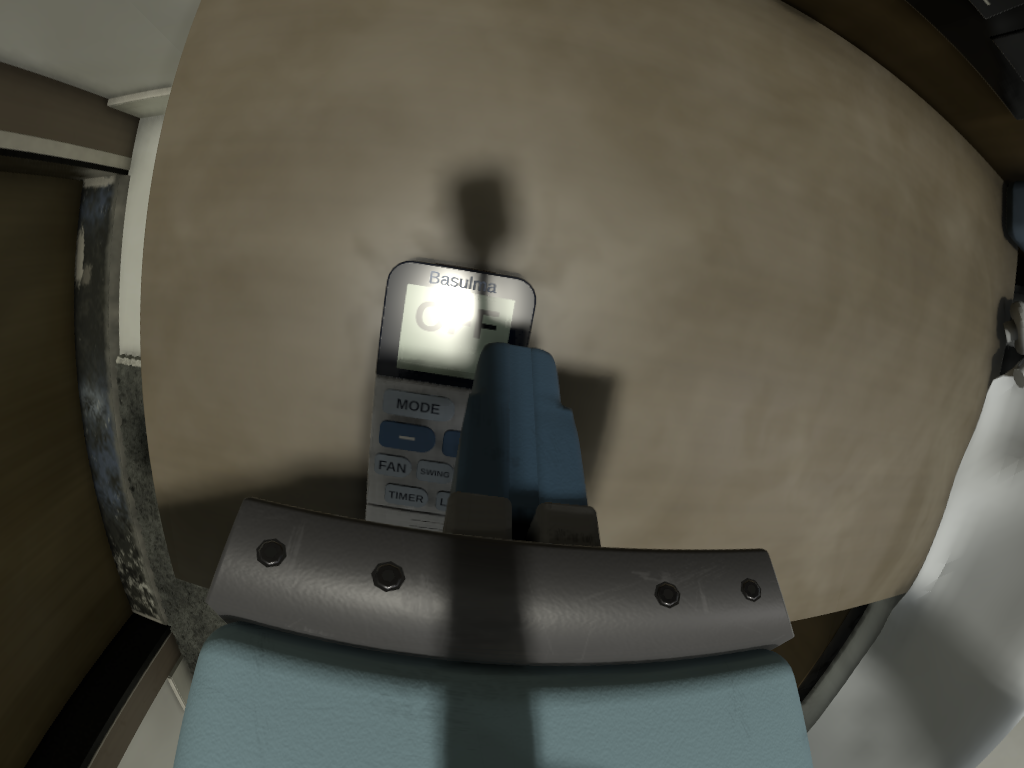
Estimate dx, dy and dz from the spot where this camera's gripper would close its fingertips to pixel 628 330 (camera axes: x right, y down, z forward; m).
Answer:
(0.049, -0.025, 0.047)

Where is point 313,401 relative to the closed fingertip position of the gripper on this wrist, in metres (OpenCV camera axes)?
(-0.081, 0.004, 0.043)

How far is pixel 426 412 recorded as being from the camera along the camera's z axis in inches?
6.16

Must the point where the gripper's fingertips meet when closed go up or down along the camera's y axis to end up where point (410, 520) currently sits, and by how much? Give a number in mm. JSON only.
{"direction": "down", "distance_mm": 50}

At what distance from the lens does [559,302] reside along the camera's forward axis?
17.3 centimetres

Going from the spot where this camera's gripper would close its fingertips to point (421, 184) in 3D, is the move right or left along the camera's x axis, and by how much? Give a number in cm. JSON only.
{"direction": "left", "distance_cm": 3.3}

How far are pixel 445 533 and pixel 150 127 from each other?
2.408 feet

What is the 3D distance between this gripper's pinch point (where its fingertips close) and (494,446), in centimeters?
4.4

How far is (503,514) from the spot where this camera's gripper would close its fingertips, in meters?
0.059

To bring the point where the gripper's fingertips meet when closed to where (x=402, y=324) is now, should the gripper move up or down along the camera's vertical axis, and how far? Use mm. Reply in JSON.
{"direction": "up", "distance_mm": 24}

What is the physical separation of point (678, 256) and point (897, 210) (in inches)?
6.14

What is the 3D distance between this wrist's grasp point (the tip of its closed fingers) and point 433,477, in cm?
5.3

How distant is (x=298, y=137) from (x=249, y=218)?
3.8 cm

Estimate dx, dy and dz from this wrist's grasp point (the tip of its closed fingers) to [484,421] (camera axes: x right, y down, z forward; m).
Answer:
(-0.004, 0.004, -0.038)

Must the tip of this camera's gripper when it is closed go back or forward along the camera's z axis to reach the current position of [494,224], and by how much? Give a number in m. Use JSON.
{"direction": "forward", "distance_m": 0.032}

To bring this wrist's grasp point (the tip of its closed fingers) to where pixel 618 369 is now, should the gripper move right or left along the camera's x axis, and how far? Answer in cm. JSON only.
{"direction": "right", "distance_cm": 4.6}

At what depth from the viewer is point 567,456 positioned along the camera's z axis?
9.1cm

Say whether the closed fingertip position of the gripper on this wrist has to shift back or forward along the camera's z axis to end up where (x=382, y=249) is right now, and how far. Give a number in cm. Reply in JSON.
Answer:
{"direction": "forward", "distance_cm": 3.0}

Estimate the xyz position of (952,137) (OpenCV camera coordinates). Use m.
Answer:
(0.298, -0.167, 0.161)

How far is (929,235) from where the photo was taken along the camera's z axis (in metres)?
0.178
